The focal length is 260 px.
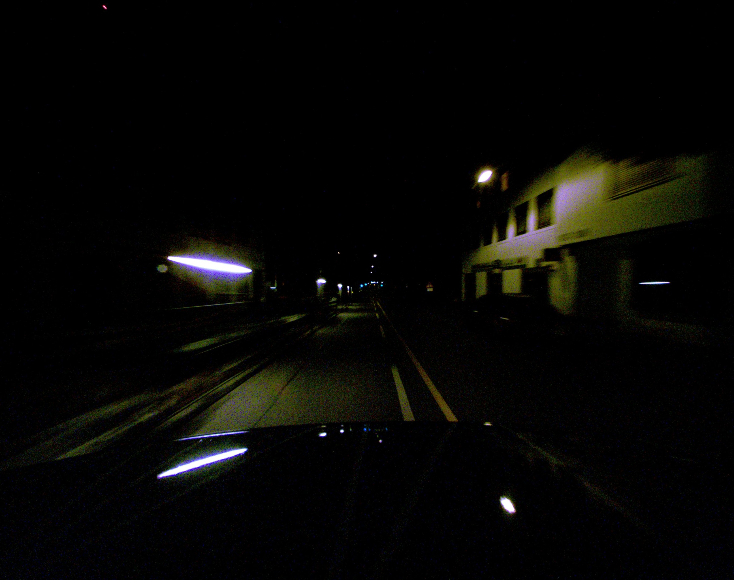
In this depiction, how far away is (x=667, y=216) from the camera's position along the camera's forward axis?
654cm

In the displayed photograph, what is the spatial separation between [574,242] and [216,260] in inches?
884

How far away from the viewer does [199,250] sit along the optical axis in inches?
726

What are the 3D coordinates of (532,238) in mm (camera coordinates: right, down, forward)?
(8138, -2720, 12802)

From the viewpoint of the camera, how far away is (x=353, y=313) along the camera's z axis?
19.2 meters

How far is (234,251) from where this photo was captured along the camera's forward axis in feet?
75.7

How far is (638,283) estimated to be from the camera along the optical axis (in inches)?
309

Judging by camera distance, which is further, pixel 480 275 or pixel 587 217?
pixel 480 275

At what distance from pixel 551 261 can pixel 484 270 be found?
7.43 metres

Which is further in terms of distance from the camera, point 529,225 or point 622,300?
point 529,225

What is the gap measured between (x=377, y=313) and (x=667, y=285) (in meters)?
14.1

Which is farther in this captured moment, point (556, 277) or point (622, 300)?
point (556, 277)

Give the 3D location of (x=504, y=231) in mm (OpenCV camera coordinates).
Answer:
(8197, -3674, 15564)

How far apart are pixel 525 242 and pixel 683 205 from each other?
23.8 ft

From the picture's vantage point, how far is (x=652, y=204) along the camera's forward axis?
22.6ft

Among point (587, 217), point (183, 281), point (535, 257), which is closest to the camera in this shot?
point (587, 217)

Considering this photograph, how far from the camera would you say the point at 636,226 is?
24.1 ft

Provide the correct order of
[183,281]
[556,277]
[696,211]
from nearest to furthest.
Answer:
[696,211], [556,277], [183,281]

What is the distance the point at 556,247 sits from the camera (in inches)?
441

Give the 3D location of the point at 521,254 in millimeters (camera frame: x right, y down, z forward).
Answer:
(8154, -2043, 13730)

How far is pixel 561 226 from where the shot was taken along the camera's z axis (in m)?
10.2

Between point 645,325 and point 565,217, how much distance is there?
4.54m

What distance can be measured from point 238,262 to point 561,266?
24.0 meters
